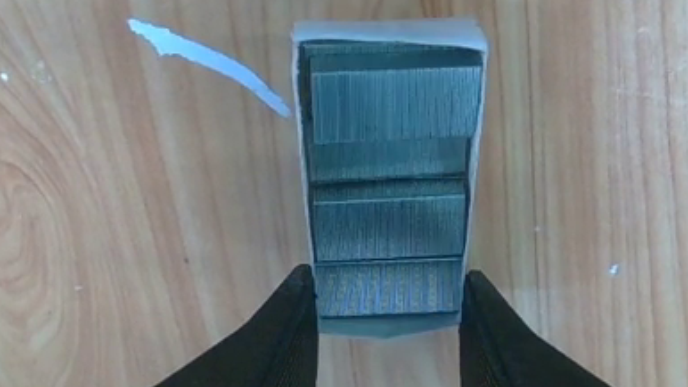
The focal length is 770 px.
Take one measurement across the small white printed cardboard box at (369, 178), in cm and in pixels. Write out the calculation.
Actual span: about 2.8 cm
Edge pixels: (304, 180), (475, 176)
Span in pixels = sqrt((475 - 304)^2 + (180 - 176)^2) = 171 px
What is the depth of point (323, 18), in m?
0.14
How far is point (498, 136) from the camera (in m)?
0.14
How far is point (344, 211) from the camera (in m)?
0.13
